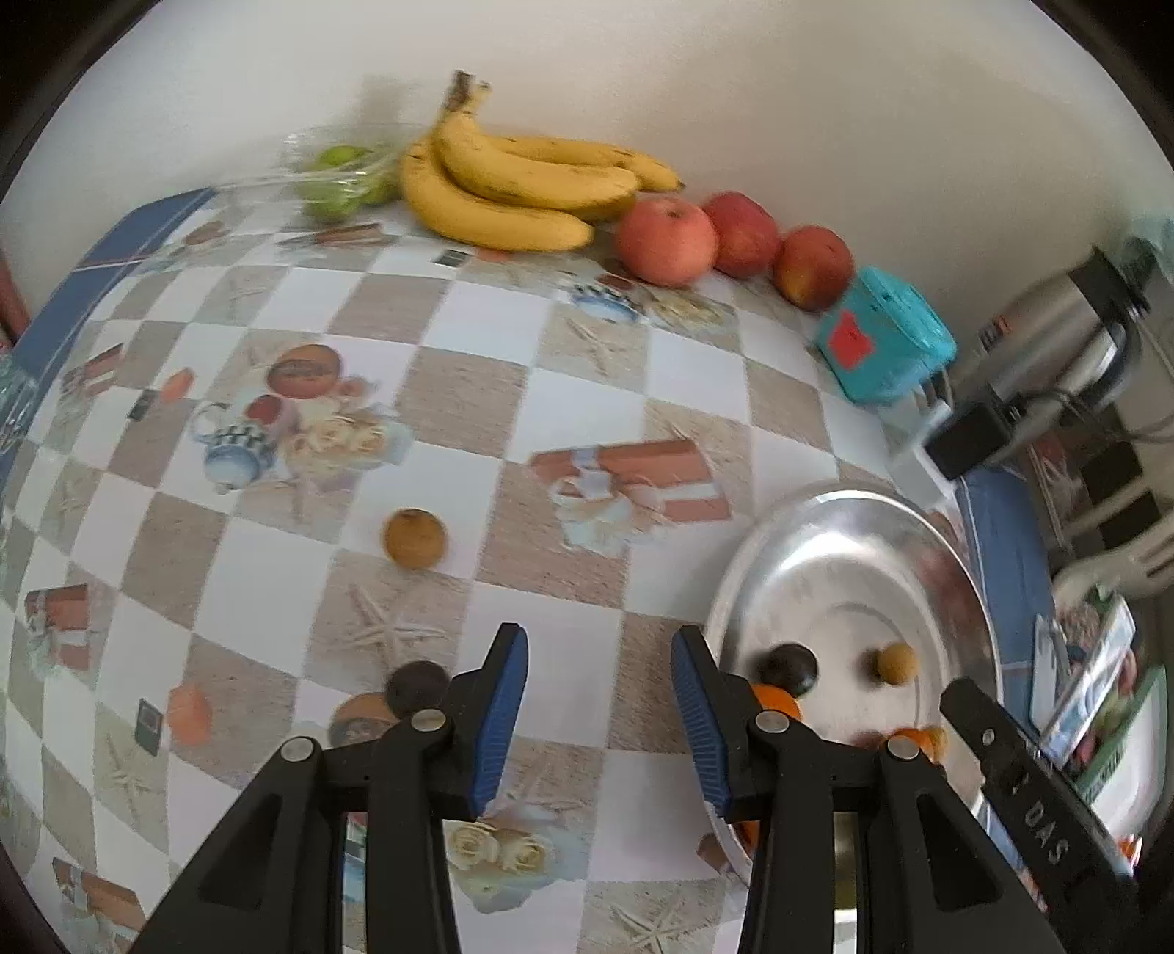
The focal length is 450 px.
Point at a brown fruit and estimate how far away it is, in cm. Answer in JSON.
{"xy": [413, 538], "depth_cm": 16.8}
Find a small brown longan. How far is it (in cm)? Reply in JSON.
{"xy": [894, 660], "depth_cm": 19.7}
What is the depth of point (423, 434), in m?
0.211
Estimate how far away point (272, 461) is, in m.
0.187
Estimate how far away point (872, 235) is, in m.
0.332
